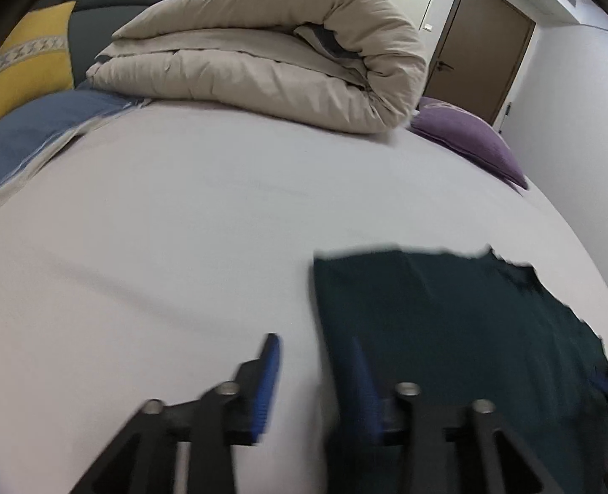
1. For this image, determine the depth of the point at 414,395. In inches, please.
2.6 in.
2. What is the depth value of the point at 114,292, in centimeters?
15.3 cm.
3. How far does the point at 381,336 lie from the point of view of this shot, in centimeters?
16.2 cm.
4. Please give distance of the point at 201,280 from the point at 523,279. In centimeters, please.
38.0 cm.
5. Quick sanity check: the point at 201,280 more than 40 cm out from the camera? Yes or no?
No.
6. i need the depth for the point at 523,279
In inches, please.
9.9 in.
